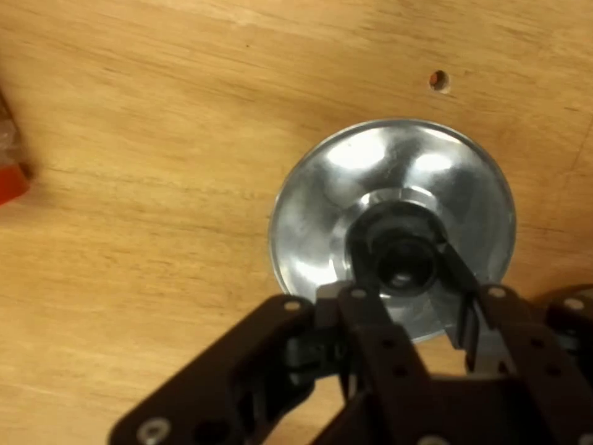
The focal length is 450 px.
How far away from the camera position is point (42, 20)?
0.215m

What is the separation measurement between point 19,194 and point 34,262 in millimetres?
59

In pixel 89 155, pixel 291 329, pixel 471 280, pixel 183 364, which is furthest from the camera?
pixel 183 364

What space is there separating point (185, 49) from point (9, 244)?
147 millimetres

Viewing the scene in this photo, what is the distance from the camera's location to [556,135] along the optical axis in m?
0.218

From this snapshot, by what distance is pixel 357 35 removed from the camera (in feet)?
0.680

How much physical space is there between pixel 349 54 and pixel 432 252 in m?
0.108

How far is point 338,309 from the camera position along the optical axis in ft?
0.396

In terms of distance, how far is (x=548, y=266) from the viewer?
0.808ft

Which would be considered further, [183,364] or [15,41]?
[183,364]

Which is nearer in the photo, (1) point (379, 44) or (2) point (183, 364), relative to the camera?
(1) point (379, 44)

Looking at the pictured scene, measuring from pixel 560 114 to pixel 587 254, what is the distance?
83 millimetres

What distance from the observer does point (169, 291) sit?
26.7 centimetres

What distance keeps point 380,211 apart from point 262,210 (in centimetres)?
9.5

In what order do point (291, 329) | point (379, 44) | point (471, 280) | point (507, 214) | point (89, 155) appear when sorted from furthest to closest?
point (89, 155) → point (379, 44) → point (507, 214) → point (471, 280) → point (291, 329)

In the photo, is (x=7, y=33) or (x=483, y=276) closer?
(x=483, y=276)

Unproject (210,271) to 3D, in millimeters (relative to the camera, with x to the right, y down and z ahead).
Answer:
(-48, 28, 260)

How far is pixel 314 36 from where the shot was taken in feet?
0.686

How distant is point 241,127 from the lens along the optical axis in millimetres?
228

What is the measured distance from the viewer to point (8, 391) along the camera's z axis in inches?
11.86

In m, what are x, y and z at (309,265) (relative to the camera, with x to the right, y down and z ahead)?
(0.005, 0.017, 0.178)

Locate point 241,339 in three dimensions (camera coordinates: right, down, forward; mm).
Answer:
(-12, 27, 105)

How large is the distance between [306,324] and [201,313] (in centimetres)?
16.7
